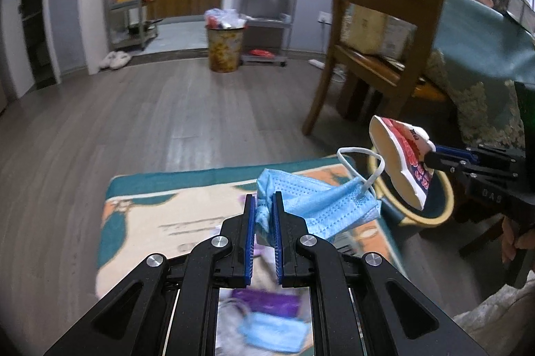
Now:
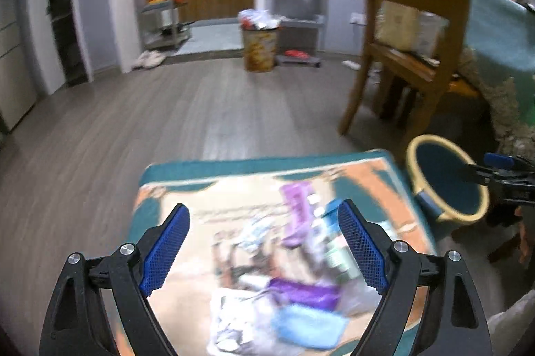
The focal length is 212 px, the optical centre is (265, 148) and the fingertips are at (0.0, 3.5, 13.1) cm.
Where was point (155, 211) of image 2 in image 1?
[122, 225]
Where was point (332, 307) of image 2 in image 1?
[294, 314]
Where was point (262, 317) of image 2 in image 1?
[228, 325]
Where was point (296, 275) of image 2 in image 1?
[258, 284]
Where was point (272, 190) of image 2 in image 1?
[231, 200]
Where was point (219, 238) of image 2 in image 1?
[184, 249]
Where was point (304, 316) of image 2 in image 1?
[268, 323]
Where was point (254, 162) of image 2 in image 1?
[214, 172]
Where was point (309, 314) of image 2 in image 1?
[273, 321]
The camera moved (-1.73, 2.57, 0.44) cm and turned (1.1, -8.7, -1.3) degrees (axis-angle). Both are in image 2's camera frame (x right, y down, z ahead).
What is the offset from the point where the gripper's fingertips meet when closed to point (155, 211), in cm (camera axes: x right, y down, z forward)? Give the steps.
Same point in image 1: (122, 225)
Lens distortion: too large to triangulate
Depth by eye ≈ 30.7 cm
Right of the camera ≈ -18.3 cm
Down from the camera ≈ 10.5 cm
Offset = (right, down, depth) - fingertips = (-18.3, 10.5, 30.7) - (0.0, 3.5, 13.1) = (-18.3, 7.0, 17.6) cm
Is that point where the fingertips would close? no
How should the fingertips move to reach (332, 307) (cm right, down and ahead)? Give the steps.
Same point in image 1: (294, 314)
Lens distortion: too large to triangulate
Depth by eye ≈ 19.0 cm
Right of the camera ≈ 8.0 cm
Down from the camera ≈ 18.9 cm
Offset = (right, down, depth) - fingertips = (8.0, 18.9, 19.0) - (0.0, 3.5, 13.1) = (8.0, 15.4, 5.9) cm
Is that point where the fingertips would close? no
